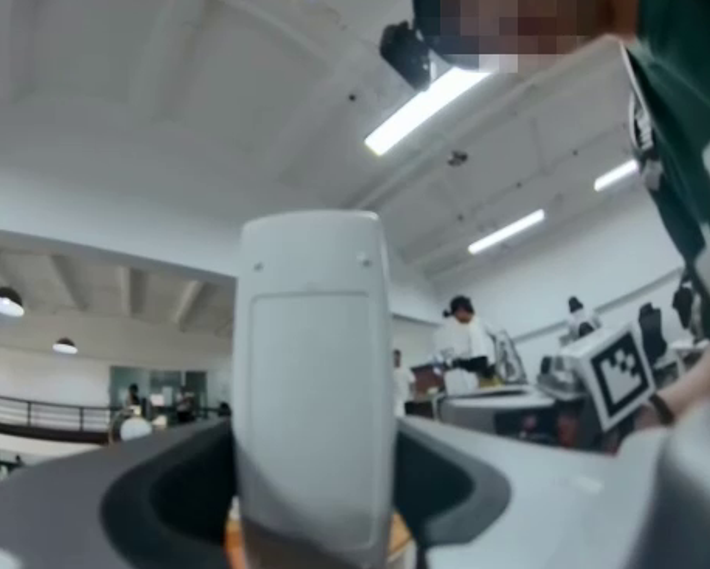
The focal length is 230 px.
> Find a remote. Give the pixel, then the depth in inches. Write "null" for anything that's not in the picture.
column 310, row 403, 2.8 inches
